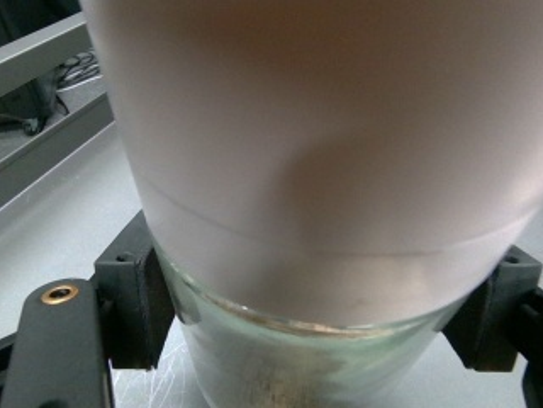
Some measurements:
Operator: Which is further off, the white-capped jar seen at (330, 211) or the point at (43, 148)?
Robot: the point at (43, 148)
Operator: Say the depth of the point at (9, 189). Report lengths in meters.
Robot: 0.19 m
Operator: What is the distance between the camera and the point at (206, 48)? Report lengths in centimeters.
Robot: 4 cm
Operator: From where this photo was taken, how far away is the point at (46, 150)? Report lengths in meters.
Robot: 0.21 m
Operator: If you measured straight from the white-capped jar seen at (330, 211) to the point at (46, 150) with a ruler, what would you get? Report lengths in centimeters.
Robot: 21 cm
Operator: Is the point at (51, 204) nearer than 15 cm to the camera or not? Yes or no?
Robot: no
